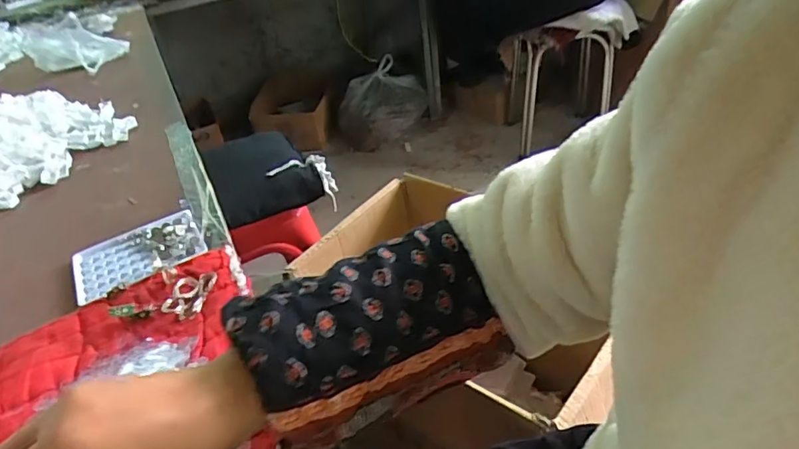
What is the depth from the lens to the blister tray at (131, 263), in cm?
56.0
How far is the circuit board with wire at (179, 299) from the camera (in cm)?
49.3
